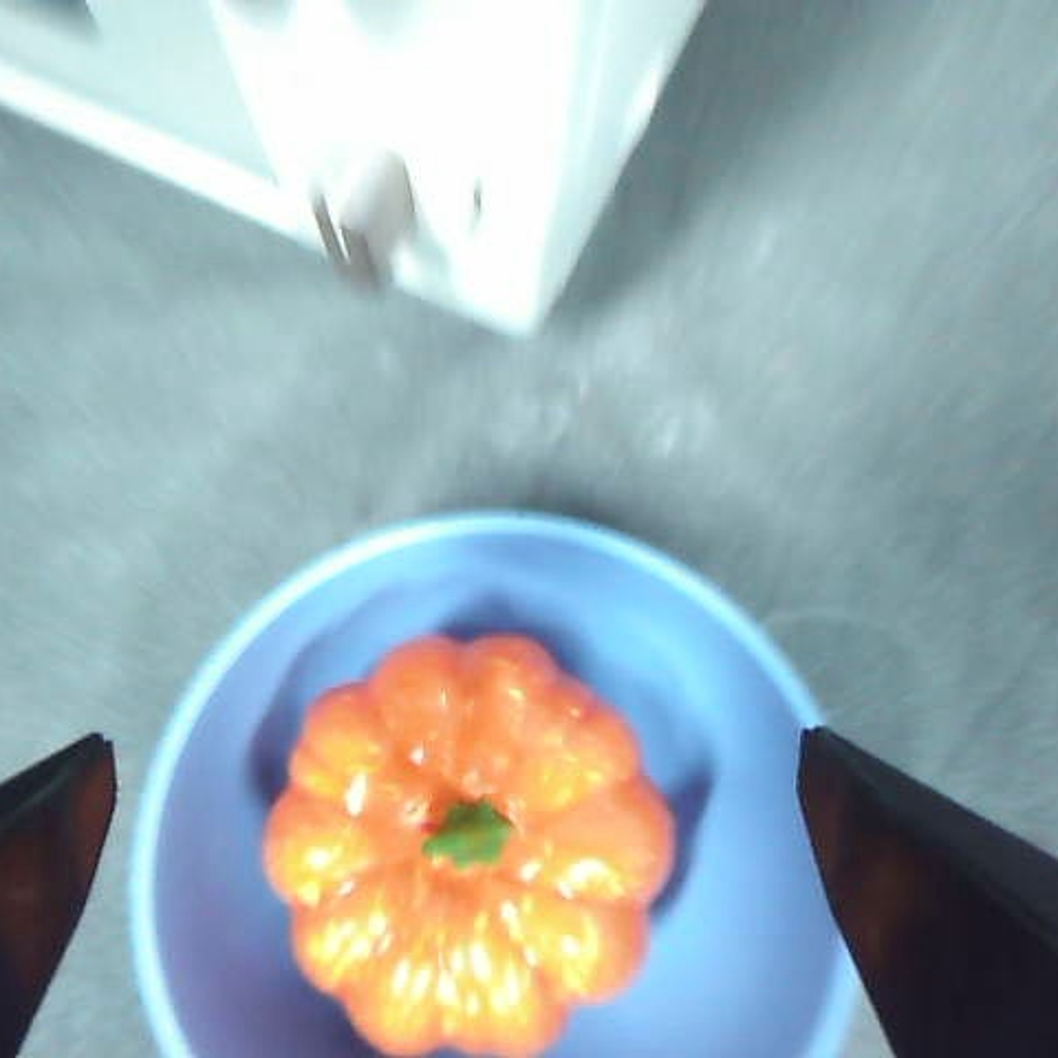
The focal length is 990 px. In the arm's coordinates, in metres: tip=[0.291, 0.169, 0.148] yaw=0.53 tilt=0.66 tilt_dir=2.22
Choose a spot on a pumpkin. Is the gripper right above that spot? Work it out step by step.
Pumpkin: at (472, 847)
Where the gripper would land: (489, 780)
Gap right in the image ≈ -0.003 m
Gap up in the image ≈ -0.012 m
Image right, in the arm's axes = (cos(yaw), sin(yaw)) = (cos(0.53), sin(0.53)) = (0.863, 0.506)
Image up, in the arm's axes = (-sin(yaw), cos(yaw)) = (-0.506, 0.863)
Move = gap right × image right + gap up × image up = -0.003 × (0.863, 0.506) + (-0.012) × (-0.506, 0.863) = (0.003, -0.012) m
Target = tip + move = (0.291, 0.169) + (0.003, -0.012) = (0.294, 0.157) m
Length of the move = √(0.003² + (-0.012)²) = 0.012 m
Lined up (within 0.02 m)? 0.012 < 0.02, so yes
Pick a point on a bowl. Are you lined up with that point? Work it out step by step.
Bowl: at (230, 706)
Where the gripper would land: (489, 780)
Gap right in the image ≈ -0.053 m
Gap up in the image ≈ 0.014 m
Image right, in the arm's axes = (cos(yaw), sin(yaw)) = (cos(0.53), sin(0.53)) = (0.863, 0.506)
Image up, in the arm's axes = (-sin(yaw), cos(yaw)) = (-0.506, 0.863)
Move = gap right × image right + gap up × image up = -0.053 × (0.863, 0.506) + 0.014 × (-0.506, 0.863) = (-0.053, -0.015) m
Target = tip + move = (0.291, 0.169) + (-0.053, -0.015) = (0.238, 0.154) m
Length of the move = √((-0.053)² + (-0.015)²) = 0.055 m
Lined up (within 0.02 m)? 0.055 ≥ 0.02, so no
